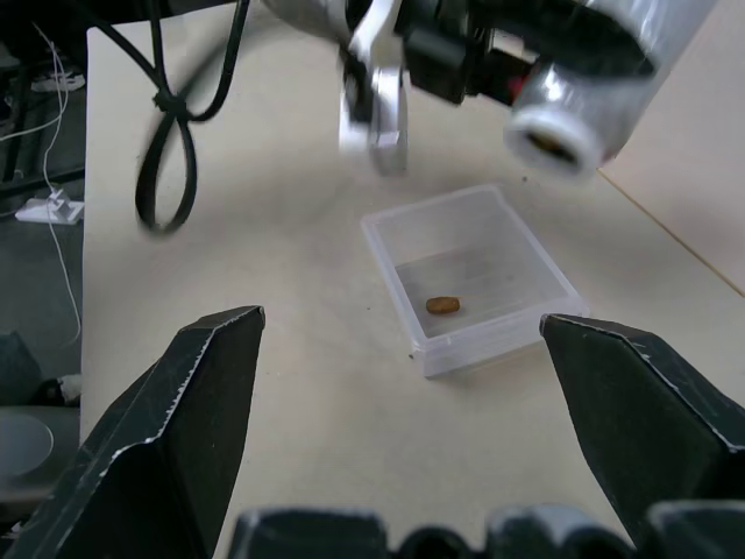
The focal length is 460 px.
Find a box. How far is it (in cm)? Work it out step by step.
Pixel: (461, 245)
Edge pixels: (393, 301), (539, 243)
Apparent size = √((539 - 393)² + (301 - 243)²) = 157 px
True size ≈ 10.1 cm
Distance from the camera = focal length · true size / apparent size = 460 · 10.1 / 157 = 29.6 cm
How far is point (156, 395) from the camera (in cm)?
6.3
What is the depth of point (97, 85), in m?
0.476
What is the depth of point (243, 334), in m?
0.091
